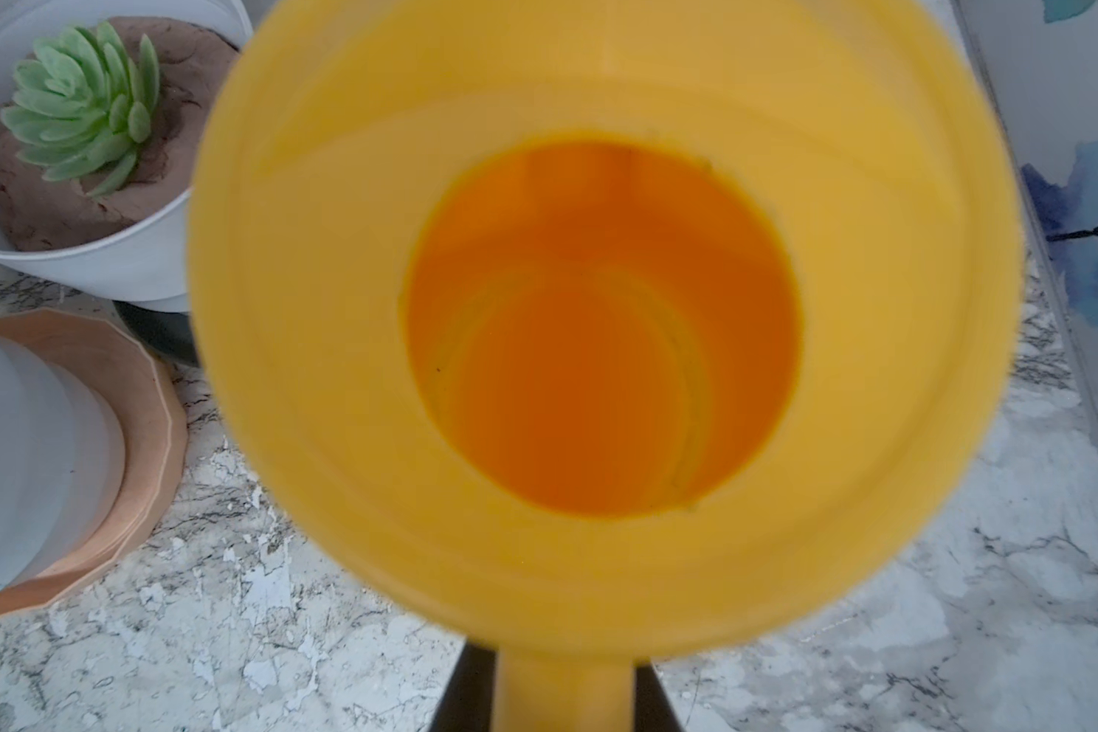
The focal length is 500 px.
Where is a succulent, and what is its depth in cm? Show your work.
Pixel: (79, 113)
Edge pixels: (54, 180), (110, 24)
Size in the image = √((110 − 54)² + (180 − 24)²) = 166 px
Physical size ≈ 5.7 cm
Distance = focal length × physical size ÷ size in the image = 500 × 5.7 ÷ 166 = 17.2 cm
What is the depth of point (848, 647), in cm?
25.9
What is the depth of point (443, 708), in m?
0.062
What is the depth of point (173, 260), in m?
0.182
